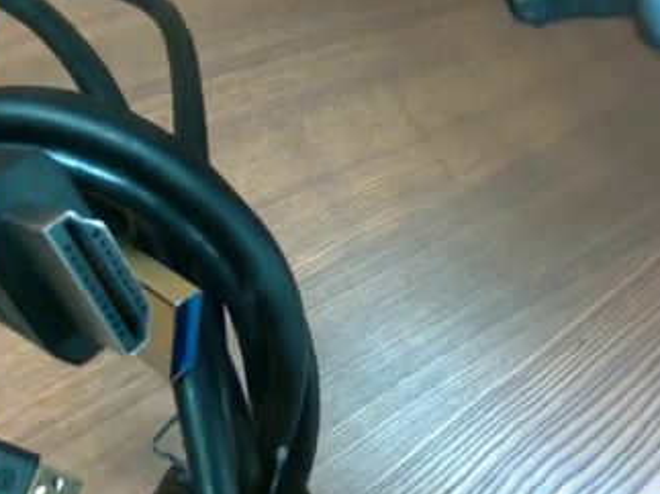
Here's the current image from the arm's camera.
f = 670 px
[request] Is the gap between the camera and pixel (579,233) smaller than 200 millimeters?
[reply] no
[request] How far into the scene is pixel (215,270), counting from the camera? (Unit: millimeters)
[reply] 88 millimeters
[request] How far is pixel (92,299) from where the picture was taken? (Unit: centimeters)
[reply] 7.9 centimeters
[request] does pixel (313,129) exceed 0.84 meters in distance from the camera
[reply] no
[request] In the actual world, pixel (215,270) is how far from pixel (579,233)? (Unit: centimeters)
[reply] 48.8 centimeters
